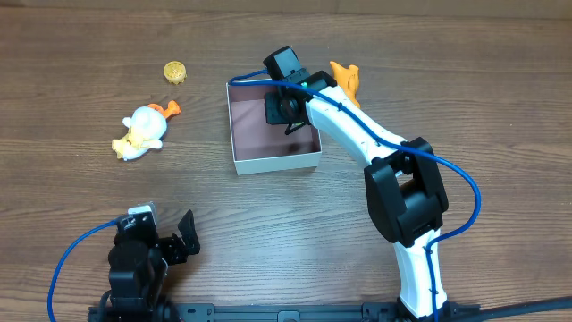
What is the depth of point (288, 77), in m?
0.719
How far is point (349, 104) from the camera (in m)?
0.618
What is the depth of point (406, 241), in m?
0.552
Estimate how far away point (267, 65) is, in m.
0.745
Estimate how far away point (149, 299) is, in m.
0.634
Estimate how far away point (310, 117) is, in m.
0.663
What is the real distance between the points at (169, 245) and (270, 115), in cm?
32.0
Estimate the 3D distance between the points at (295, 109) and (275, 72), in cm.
10.4
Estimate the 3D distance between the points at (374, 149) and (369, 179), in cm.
4.4
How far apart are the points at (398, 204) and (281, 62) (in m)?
0.335
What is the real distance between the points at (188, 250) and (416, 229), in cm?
41.4
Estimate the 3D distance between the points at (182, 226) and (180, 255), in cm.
5.2
